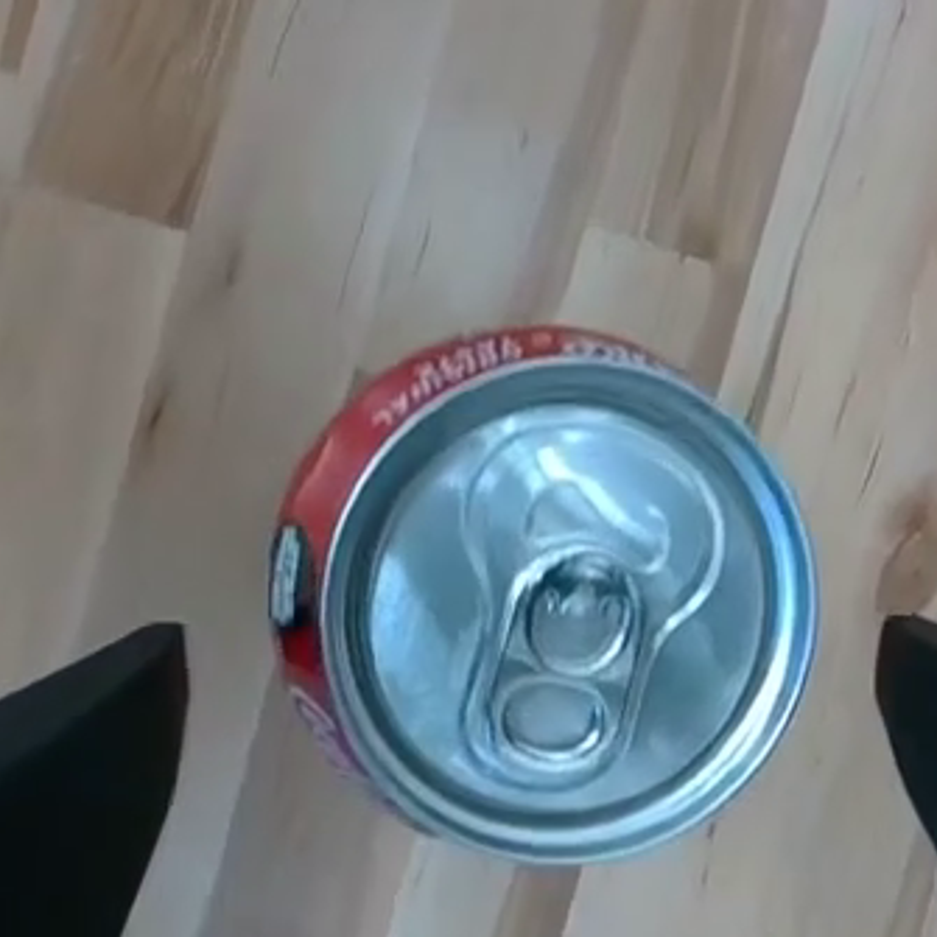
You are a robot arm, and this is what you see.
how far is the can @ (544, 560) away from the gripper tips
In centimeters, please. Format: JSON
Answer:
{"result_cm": 2.0}
